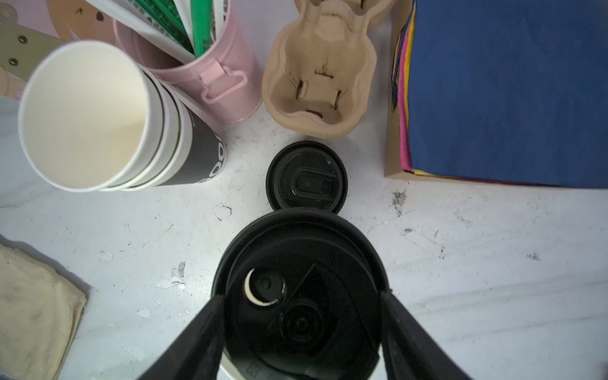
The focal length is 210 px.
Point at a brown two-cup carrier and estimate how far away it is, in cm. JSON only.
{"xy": [320, 83], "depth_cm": 25.2}
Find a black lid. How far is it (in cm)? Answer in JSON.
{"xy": [301, 296], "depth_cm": 9.5}
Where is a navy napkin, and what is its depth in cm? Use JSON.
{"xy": [507, 92], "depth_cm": 20.1}
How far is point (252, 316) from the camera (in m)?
0.094
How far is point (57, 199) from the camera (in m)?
0.286
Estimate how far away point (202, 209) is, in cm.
27.1
